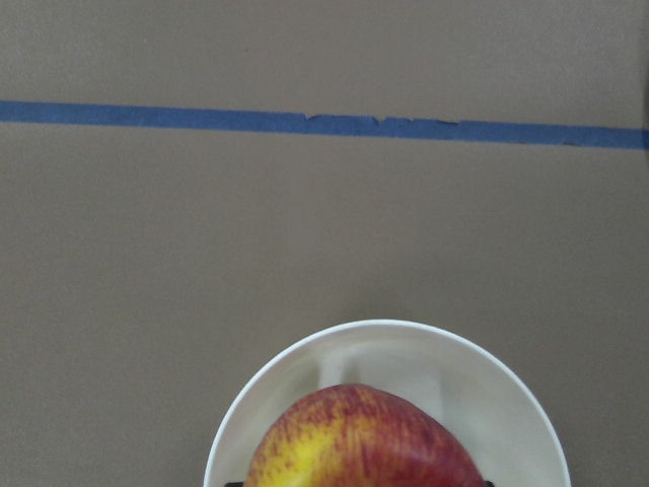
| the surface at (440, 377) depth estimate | 18.9 cm |
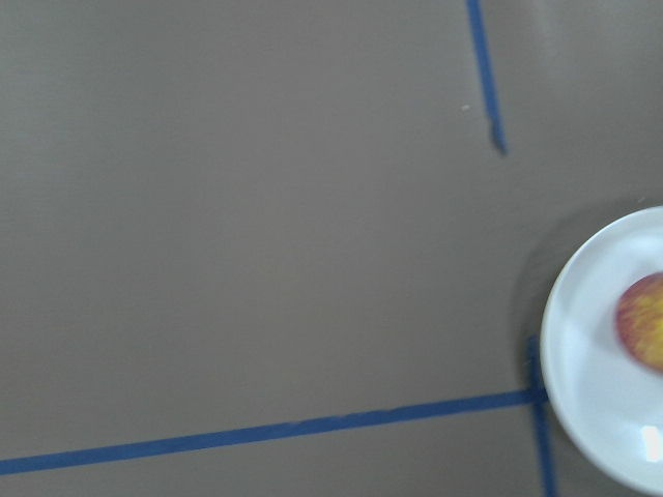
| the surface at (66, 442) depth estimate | 33.1 cm |
